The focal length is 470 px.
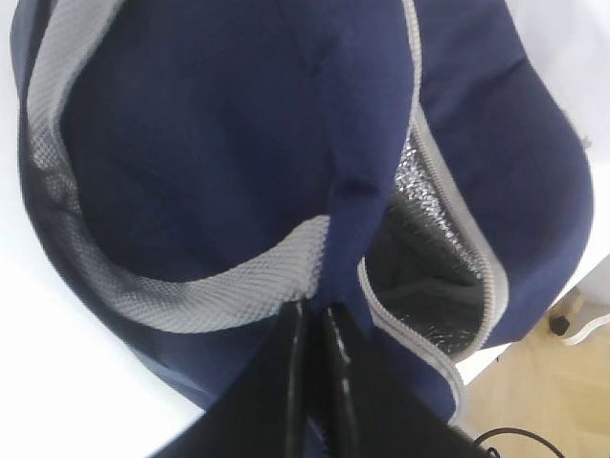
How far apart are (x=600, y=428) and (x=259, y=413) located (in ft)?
5.811

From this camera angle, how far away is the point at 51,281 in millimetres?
263

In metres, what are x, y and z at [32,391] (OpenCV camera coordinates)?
(-0.144, 0.085, 0.254)

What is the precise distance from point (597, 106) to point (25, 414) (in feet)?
1.664

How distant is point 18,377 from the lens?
252mm

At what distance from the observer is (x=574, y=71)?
43.6 cm

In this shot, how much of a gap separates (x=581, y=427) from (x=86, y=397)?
1.598m

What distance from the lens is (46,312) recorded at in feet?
0.854

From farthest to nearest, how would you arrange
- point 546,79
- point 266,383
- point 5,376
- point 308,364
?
point 546,79, point 5,376, point 308,364, point 266,383

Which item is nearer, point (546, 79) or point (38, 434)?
point (38, 434)

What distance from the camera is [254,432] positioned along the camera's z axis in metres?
0.067

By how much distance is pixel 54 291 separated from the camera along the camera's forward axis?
0.862 ft

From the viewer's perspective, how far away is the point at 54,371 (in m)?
0.259

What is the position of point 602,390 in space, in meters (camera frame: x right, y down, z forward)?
(0.925, 0.500, 1.492)

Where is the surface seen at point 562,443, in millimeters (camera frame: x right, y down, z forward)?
(753, 625, 1410)

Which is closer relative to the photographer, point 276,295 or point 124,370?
point 276,295

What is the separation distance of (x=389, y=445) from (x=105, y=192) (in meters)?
0.143

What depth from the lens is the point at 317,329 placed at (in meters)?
0.106

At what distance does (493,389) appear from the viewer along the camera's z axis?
52.47 inches

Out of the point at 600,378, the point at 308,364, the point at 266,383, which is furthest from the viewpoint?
the point at 600,378

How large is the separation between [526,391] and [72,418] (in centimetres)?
140.1

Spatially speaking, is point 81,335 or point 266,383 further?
point 81,335

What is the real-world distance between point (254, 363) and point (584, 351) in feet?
5.502
